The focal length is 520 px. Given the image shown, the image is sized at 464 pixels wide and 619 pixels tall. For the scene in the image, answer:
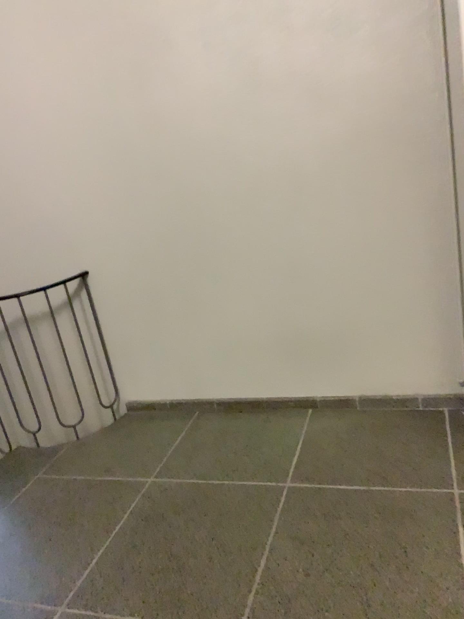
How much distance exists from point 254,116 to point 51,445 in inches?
90.5

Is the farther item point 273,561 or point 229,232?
point 229,232

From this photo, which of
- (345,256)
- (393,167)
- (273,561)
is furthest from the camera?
(345,256)

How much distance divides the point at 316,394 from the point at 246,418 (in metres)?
0.40

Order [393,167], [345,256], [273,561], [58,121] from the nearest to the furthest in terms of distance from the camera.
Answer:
[273,561]
[393,167]
[345,256]
[58,121]

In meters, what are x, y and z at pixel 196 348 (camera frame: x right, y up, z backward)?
(-0.20, -0.26, -2.95)

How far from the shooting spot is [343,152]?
2342mm

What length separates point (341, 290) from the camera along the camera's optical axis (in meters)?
2.56

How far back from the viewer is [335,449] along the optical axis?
94.6 inches

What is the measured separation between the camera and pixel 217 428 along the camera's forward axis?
9.18 feet

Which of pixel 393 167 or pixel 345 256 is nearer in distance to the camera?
pixel 393 167

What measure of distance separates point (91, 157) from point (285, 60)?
1.12m

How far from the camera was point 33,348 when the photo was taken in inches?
118

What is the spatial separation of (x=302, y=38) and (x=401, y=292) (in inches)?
48.3

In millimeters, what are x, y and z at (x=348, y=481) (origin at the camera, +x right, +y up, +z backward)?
(495, -754, -2189)

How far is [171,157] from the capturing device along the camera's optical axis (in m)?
2.61

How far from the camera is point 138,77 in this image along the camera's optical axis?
8.28 ft

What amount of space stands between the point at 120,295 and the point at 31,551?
1.38 meters

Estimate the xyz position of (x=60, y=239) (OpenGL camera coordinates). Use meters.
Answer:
(-0.98, 0.37, -2.99)

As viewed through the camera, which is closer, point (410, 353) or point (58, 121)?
point (410, 353)

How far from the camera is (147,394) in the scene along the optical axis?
10.4ft

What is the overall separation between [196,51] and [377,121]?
2.94ft

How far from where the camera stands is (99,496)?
2.43 meters
